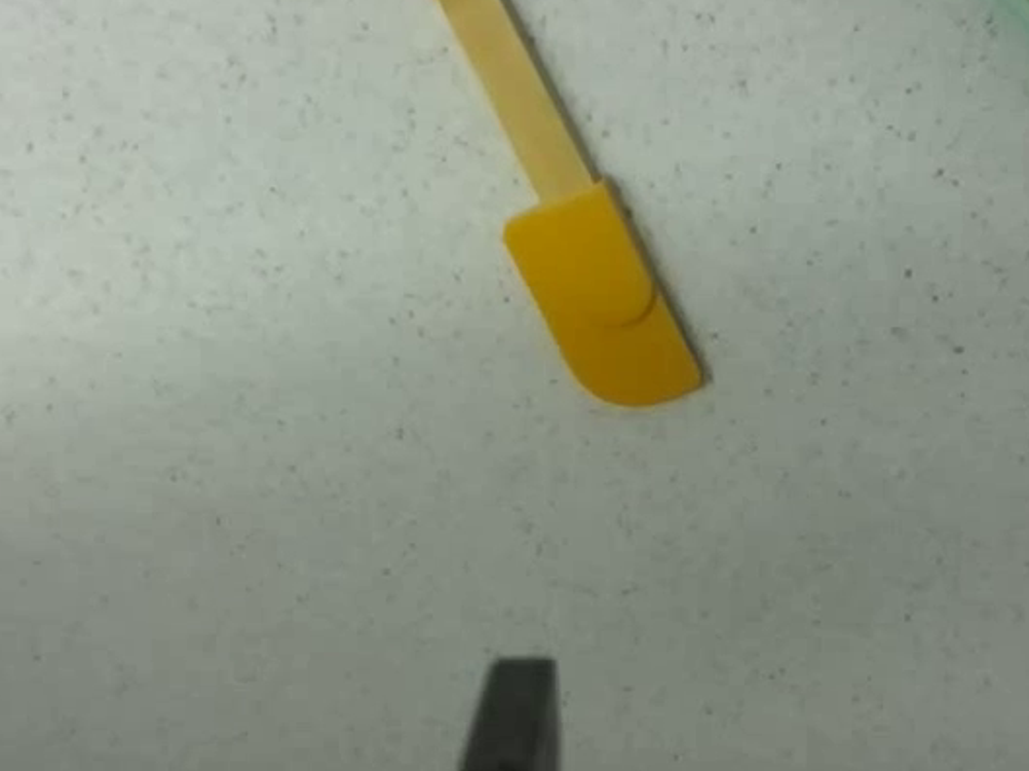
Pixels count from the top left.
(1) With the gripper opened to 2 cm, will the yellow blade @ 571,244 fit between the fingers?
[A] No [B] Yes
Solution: A
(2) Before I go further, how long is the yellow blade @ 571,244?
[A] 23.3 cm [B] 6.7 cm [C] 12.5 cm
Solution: B
